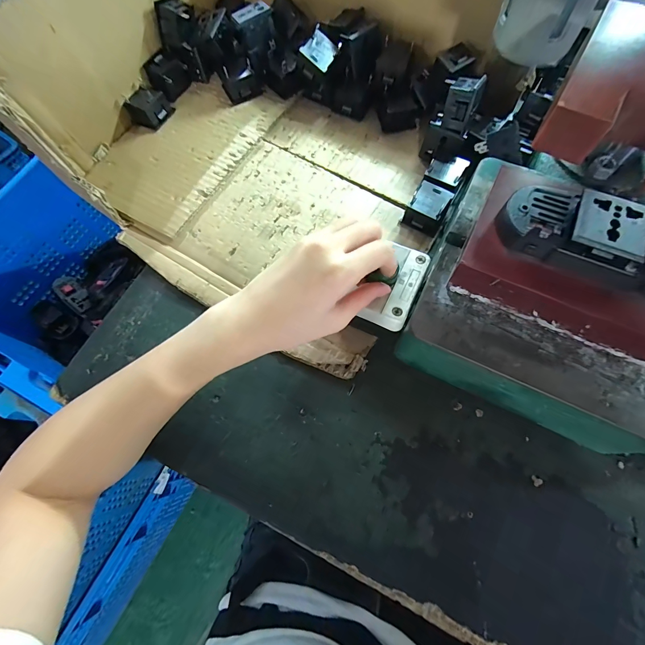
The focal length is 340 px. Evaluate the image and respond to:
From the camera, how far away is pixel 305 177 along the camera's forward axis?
14.65 inches

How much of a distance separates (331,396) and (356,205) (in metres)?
0.204

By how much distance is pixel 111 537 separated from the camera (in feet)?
2.040

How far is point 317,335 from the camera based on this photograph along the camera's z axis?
9.10 inches

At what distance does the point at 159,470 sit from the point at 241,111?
0.661 meters

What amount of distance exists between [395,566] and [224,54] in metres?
0.549

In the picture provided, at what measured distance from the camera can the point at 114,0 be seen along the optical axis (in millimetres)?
338

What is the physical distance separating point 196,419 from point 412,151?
0.362m

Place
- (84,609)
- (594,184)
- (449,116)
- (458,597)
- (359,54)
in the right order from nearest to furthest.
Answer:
1. (458,597)
2. (594,184)
3. (449,116)
4. (359,54)
5. (84,609)

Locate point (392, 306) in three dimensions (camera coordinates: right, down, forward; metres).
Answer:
(0.055, -0.013, 0.263)

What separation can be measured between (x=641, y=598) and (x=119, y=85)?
2.193 feet

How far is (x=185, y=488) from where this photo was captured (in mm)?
858

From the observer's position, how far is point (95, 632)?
707 mm

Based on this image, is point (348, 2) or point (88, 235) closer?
point (348, 2)

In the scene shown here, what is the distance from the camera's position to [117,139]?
1.334 feet

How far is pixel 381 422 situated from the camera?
0.942ft

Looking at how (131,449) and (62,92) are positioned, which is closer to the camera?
(131,449)

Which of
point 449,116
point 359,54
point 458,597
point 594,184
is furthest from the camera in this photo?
point 359,54

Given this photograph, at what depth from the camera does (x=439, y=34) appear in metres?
0.357

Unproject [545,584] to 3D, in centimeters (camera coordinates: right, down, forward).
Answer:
(16.2, 19.1, 24.4)

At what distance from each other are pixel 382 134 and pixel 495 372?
0.992 feet

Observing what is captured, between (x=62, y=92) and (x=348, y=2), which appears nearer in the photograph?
(x=62, y=92)

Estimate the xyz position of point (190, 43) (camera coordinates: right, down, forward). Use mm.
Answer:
(-154, -325, 391)
